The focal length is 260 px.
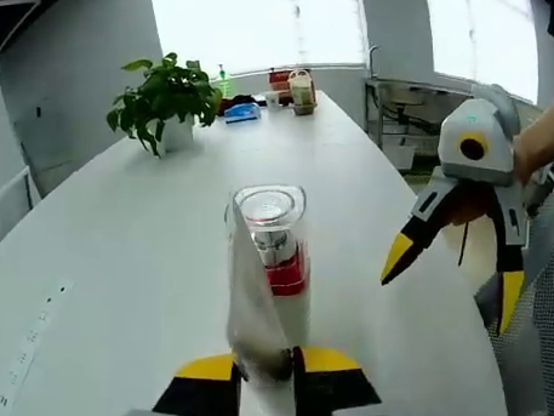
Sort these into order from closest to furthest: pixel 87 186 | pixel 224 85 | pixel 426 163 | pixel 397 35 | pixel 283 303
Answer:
pixel 283 303 < pixel 87 186 < pixel 224 85 < pixel 397 35 < pixel 426 163

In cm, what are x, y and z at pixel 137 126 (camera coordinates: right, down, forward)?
(-42.3, -26.2, 68.1)

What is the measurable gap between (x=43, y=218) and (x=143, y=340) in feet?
2.181

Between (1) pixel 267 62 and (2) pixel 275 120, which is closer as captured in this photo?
(2) pixel 275 120

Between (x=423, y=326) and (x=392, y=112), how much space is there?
2127 millimetres

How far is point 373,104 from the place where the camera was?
204.6 centimetres

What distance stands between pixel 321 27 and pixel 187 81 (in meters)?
1.757

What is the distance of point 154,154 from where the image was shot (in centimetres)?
74.0

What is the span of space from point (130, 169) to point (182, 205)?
0.404 m

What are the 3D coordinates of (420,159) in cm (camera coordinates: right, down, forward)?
(145.8, -51.7, 228.7)

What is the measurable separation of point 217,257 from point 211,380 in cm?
26.7

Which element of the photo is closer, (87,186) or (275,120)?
(87,186)

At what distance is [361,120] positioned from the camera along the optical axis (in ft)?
7.168

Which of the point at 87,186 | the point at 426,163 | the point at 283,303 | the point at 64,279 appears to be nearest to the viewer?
the point at 283,303

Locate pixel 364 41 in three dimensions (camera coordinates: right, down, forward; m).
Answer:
(0.787, -1.465, 1.809)

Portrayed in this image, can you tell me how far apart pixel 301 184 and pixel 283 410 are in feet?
1.276

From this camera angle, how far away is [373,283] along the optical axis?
0.906ft

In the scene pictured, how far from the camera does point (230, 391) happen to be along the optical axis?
7.3cm

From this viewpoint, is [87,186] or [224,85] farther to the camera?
[224,85]

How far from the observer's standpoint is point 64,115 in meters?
1.999

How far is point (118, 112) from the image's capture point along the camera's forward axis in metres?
0.667

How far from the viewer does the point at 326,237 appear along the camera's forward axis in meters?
0.355

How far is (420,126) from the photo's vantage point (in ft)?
6.337
